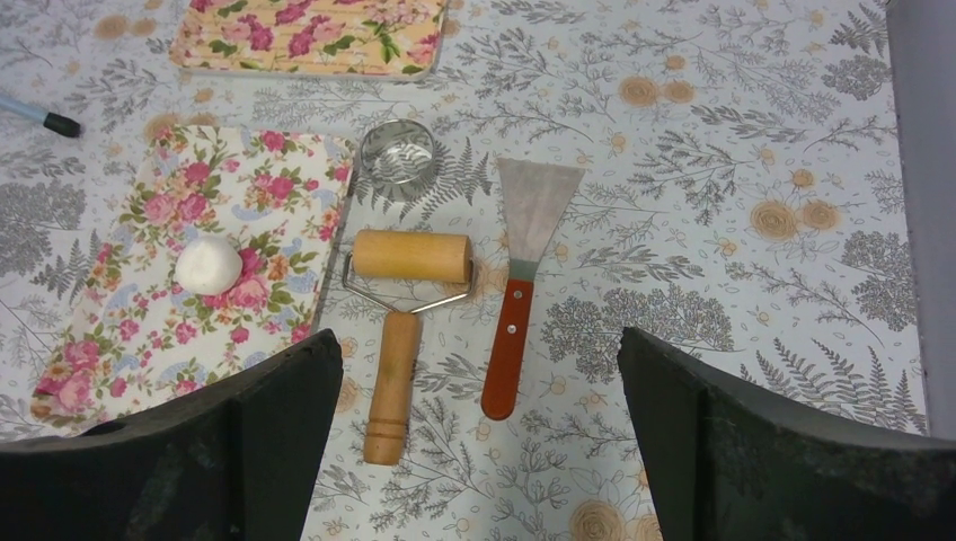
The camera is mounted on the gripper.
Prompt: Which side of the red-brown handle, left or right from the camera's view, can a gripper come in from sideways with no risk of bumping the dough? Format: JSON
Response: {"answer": "right"}

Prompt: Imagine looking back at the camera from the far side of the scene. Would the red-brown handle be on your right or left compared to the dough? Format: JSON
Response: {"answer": "left"}

